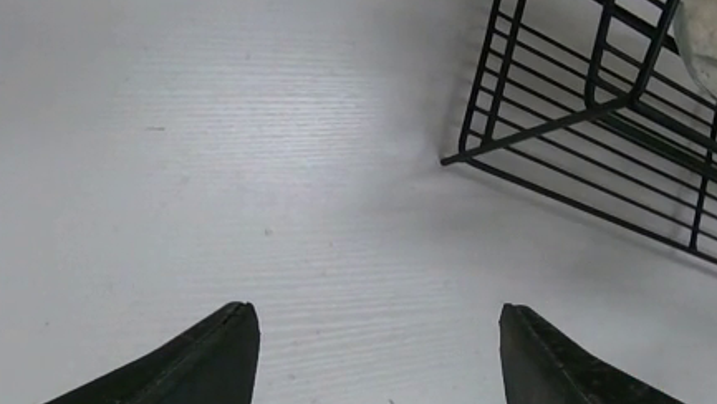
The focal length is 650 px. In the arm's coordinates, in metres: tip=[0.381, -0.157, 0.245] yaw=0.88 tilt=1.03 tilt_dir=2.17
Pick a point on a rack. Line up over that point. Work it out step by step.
Rack: at (588, 113)
Going straight down, the gripper lands at: (221, 304)
Error right in the image ≈ 0.141 m
Error up in the image ≈ 0.088 m
Image right, in the arm's axes = (cos(yaw), sin(yaw)) = (cos(0.88), sin(0.88)) = (0.637, 0.771)
Image up, in the arm's axes = (-sin(yaw), cos(yaw)) = (-0.771, 0.637)
Move = error right × image right + error up × image up = 0.141 × (0.637, 0.771) + 0.088 × (-0.771, 0.637) = (0.022, 0.165) m
Target = tip + move = (0.381, -0.157) + (0.022, 0.165) = (0.403, 0.008) m
Length of the move = √(0.022² + 0.165²) = 0.166 m
Lined up before moving (within 0.02 m)? 0.166 ≥ 0.02, so no
